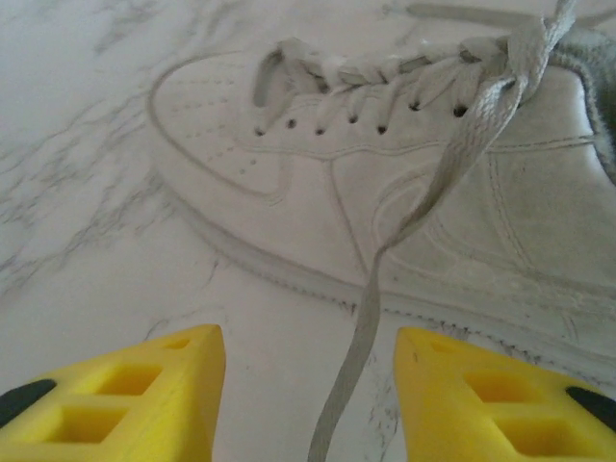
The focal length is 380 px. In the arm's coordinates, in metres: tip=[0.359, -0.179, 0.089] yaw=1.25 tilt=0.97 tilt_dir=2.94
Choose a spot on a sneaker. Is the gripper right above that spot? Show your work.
Sneaker: pixel (481, 231)
Going straight down, the gripper lands at: (342, 373)
Offset right in the image ~ 0.047 m
Offset up in the image ~ 0.030 m
Image right, in the arm's axes = (cos(yaw), sin(yaw)) = (cos(1.25), sin(1.25)) = (0.315, 0.949)
Image up, in the arm's axes = (-sin(yaw), cos(yaw)) = (-0.949, 0.315)
Move = offset right * image right + offset up * image up = 0.047 * (0.315, 0.949) + 0.030 * (-0.949, 0.315) = (-0.014, 0.054) m
New position = tip + move = (0.359, -0.179) + (-0.014, 0.054) = (0.345, -0.125) m
Length of the move = sqrt((-0.014)**2 + 0.054**2) = 0.056 m
Lined up (within 0.02 m)? 0.056 >= 0.02, so no
